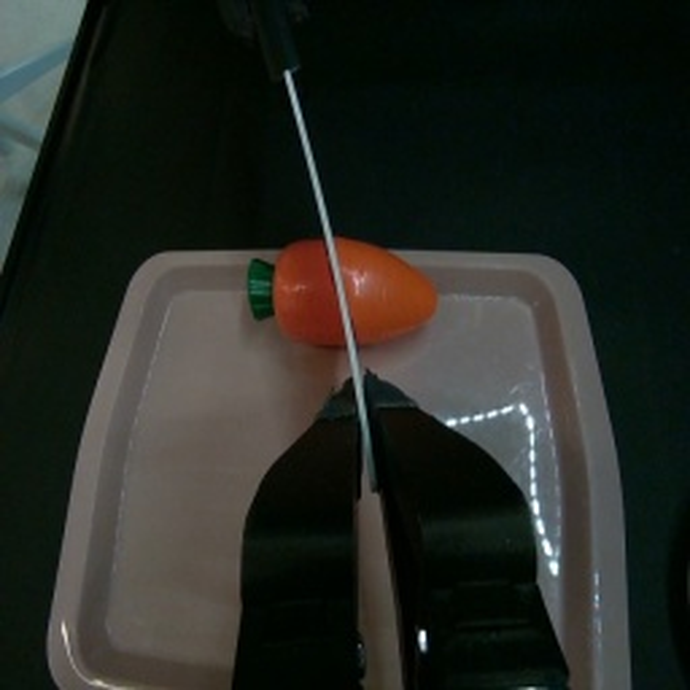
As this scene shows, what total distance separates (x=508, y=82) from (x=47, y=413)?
0.295 metres

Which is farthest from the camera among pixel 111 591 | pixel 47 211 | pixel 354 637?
pixel 47 211

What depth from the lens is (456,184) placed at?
23.0 centimetres

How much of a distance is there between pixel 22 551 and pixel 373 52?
28.3cm

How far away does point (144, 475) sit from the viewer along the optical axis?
20.0 centimetres

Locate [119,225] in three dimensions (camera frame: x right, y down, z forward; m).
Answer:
(-0.138, -0.054, 0.255)

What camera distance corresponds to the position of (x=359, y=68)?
0.269m

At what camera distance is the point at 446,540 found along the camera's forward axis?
0.236 ft

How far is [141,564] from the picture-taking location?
0.613 ft

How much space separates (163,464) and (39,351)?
0.096m

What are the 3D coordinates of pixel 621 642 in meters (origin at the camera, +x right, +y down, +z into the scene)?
(0.093, 0.076, 0.142)

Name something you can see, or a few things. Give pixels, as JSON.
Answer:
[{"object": "carrot", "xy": [384, 292]}, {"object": "blade", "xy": [327, 241]}]

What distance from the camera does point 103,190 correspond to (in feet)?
0.873

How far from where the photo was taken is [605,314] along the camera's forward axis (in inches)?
7.76

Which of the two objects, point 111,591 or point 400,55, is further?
point 400,55

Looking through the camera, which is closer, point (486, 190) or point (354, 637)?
point (354, 637)

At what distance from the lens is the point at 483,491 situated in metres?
0.079

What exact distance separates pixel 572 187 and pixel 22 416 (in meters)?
0.304
